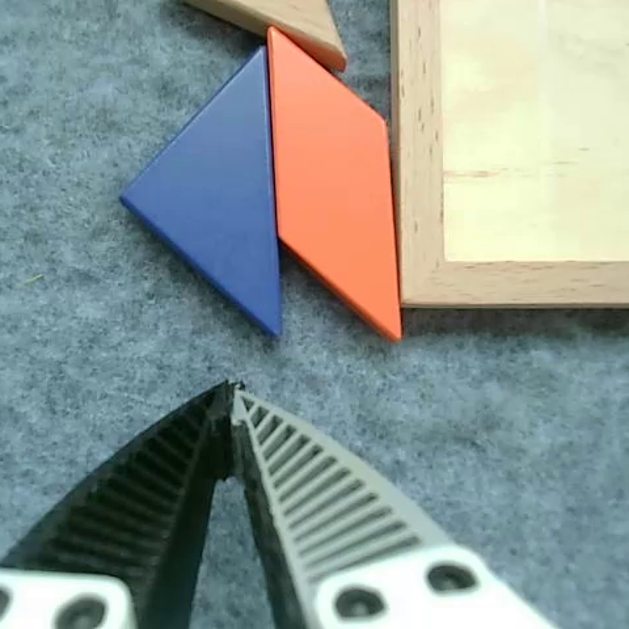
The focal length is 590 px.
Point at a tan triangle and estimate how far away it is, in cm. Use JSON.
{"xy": [307, 20], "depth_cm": 13.2}
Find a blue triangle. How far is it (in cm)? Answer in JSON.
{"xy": [205, 193], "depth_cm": 12.7}
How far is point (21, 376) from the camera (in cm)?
13.5
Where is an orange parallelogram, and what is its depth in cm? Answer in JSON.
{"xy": [336, 223], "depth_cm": 12.7}
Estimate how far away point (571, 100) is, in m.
0.13
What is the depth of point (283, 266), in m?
0.14
